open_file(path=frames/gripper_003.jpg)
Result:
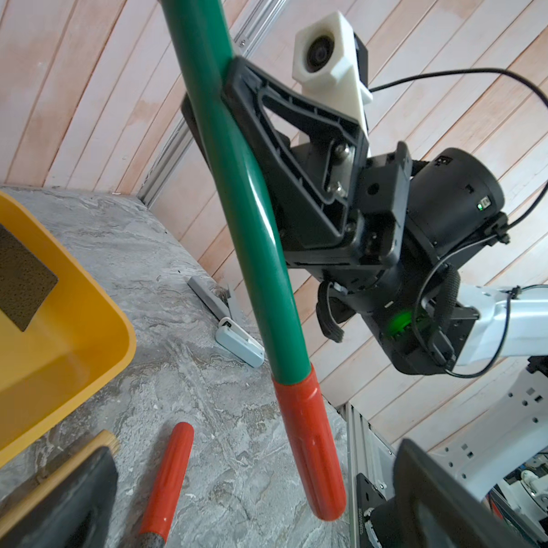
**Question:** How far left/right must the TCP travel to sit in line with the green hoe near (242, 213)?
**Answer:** 0.5 cm left

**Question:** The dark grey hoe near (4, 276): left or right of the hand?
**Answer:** Left

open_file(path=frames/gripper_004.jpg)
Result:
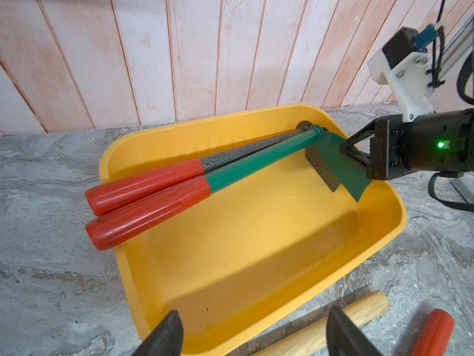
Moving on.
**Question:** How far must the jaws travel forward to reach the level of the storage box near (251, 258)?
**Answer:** 15.4 cm

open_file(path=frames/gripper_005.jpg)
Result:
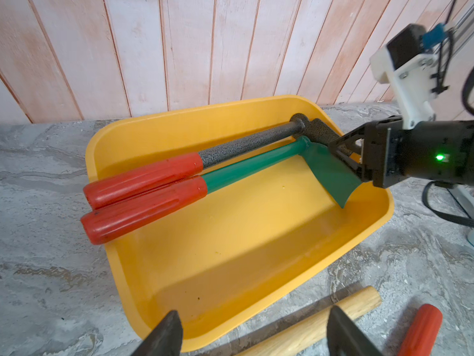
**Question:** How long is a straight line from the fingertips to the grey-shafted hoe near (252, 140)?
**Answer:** 24.2 cm

